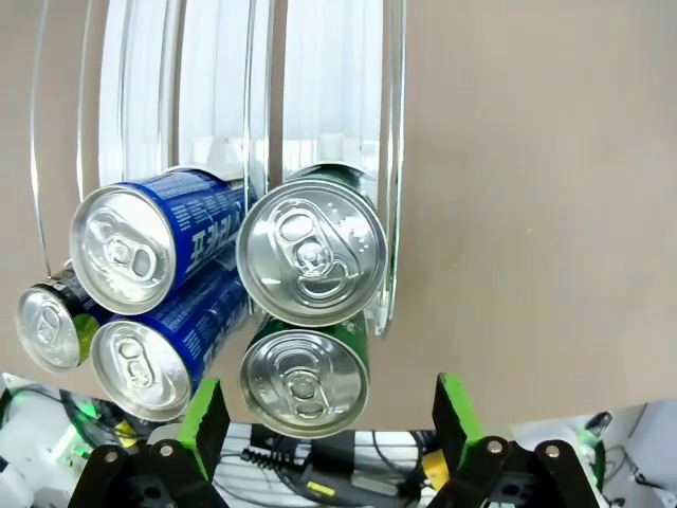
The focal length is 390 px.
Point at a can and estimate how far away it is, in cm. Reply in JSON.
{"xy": [311, 240], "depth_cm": 12.6}
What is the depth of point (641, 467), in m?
1.242
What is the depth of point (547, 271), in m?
0.273
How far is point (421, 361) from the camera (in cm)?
29.8
